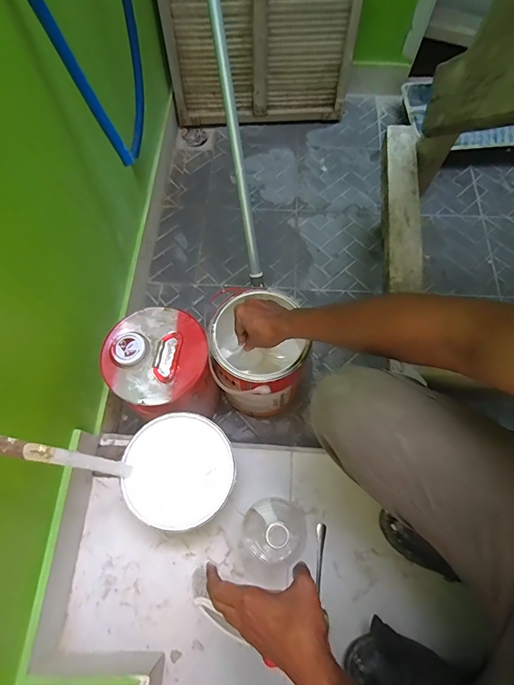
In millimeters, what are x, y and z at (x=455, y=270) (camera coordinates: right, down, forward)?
(495, -181, 957)

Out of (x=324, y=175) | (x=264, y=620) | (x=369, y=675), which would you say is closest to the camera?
(x=264, y=620)

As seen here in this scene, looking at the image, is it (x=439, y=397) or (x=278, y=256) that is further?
(x=278, y=256)

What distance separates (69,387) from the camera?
661 mm

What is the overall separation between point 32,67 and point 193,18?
0.679 meters

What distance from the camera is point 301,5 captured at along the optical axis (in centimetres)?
93.8

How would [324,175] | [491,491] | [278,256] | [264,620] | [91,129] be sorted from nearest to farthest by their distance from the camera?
[491,491] < [264,620] < [91,129] < [278,256] < [324,175]

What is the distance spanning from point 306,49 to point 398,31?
0.301 metres

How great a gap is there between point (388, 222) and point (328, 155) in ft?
1.731

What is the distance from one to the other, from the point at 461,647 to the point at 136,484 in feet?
1.814

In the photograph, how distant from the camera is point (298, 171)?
42.97 inches

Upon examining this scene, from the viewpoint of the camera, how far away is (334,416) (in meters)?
0.383

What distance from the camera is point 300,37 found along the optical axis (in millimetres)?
991

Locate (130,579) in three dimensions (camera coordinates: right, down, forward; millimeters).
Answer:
(-209, 392, 634)

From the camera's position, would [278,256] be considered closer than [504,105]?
No

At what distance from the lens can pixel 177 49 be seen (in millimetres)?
1006

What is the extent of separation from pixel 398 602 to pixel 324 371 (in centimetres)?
43.9

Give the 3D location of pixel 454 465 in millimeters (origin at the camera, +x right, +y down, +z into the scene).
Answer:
(184, 114, 356)

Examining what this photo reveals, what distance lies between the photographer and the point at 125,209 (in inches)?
32.07

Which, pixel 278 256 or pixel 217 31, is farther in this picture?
pixel 278 256

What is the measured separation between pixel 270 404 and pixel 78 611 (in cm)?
46.3

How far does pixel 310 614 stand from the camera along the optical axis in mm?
389

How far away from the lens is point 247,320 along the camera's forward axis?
598 millimetres
